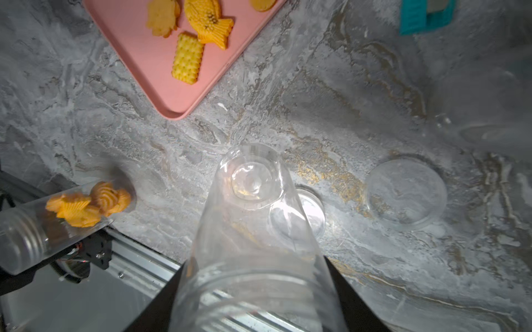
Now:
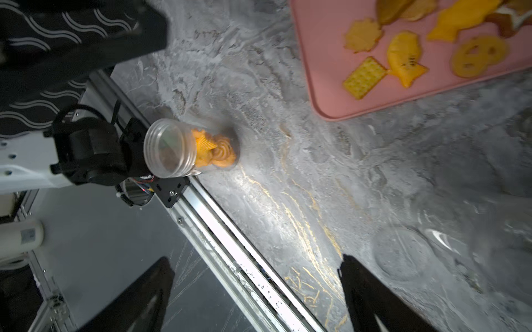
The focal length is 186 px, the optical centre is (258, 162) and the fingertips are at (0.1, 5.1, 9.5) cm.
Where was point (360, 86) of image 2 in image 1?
[186, 69]
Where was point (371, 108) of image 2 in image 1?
[207, 86]
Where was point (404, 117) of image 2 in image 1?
[242, 79]
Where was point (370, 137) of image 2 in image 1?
[224, 115]
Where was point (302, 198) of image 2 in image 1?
[201, 204]
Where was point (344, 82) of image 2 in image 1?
[173, 73]
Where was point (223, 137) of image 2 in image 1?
[104, 183]
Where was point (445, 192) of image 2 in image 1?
[307, 137]
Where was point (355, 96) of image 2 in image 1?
[188, 82]
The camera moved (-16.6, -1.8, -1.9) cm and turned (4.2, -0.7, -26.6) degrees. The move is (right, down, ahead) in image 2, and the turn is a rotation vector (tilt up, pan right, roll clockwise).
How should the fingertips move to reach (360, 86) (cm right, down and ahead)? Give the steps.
Same point in image 1: (186, 69)
Lens distortion: small
Without the rotation = (186, 69) rotated by (-4.2, 0.7, 26.6) degrees = (235, 65)
Disparity in x = 235 - 360 = -125 px
Pixels from centre = 235 - 258 = -23 px
Depth = (focal length * move right - pixels from centre * move ahead) / disparity = (186 * (-16.6) - (-23) * (-1.9)) / (-125) = (-3087.6 - 43.7) / (-125) = -3131.3 / (-125) = 25.1 cm
Right of the camera: about 13.9 cm
Down from the camera: about -9.6 cm
From the fingertips = (right, down, depth) - fingertips = (13.9, -9.6, 25.1) - (0.1, 5.1, 9.5) = (13.8, -14.7, 15.6) cm
Between the fingers? no
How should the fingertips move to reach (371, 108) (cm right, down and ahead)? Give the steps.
Same point in image 1: (207, 86)
Lens distortion: small
Without the rotation = (207, 86) rotated by (-4.2, 0.7, 26.6) degrees = (246, 88)
Disparity in x = 246 - 371 = -125 px
Pixels from centre = 246 - 258 = -12 px
Depth = (focal length * move right - pixels from centre * move ahead) / disparity = (186 * (-16.6) - (-12) * (-1.9)) / (-125) = (-3087.6 - 22.8) / (-125) = -3110.4 / (-125) = 24.9 cm
Right of the camera: about 15.2 cm
Down from the camera: about -6.8 cm
From the fingertips = (right, down, depth) - fingertips = (15.2, -6.8, 24.9) - (0.1, 5.1, 9.5) = (15.1, -11.9, 15.4) cm
Between the fingers? no
